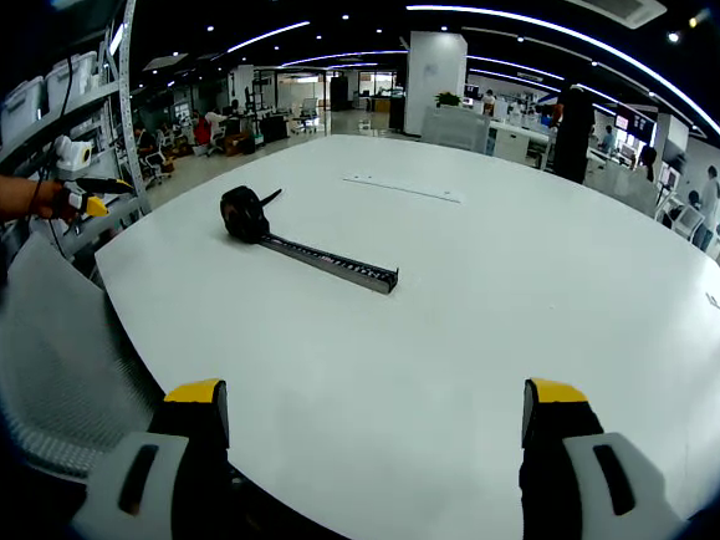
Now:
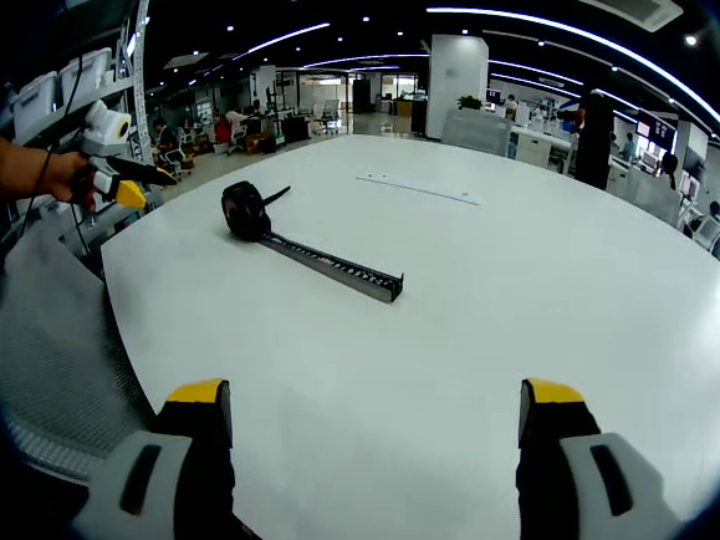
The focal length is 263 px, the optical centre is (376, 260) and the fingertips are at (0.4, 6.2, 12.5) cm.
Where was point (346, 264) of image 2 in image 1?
[345, 261]
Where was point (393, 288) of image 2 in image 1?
[389, 281]
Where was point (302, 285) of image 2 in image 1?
[301, 282]
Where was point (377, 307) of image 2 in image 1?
[376, 299]
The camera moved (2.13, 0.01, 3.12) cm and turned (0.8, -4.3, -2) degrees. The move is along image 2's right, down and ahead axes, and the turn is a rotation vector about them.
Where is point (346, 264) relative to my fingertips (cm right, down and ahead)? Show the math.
In image 1: (345, 261)
Lens distortion: small
With the camera's turn undone = (345, 261) rotated by (-0.8, 4.3, 2) degrees = (365, 264)
Parallax in x = 365 − 346 = 19 px
Pixels from centre = 365 − 376 = -11 px
Depth = (focal length × move right − pixels from centre × move ahead) / parallax = (263 × 2.13 − (-11) × 3.12) / 19 = (560.19 − (-34.32)) / 19 = 594.51 / 19 = 31.3 cm
Right of the camera ≈ -3.7 cm
Down from the camera ≈ 0.4 cm
From the fingertips = (right, down, depth) − fingertips = (-3.7, 0.4, 31.3) − (0.4, 6.2, 12.5) = (-4.1, -5.8, 18.8) cm
Between the fingers? no
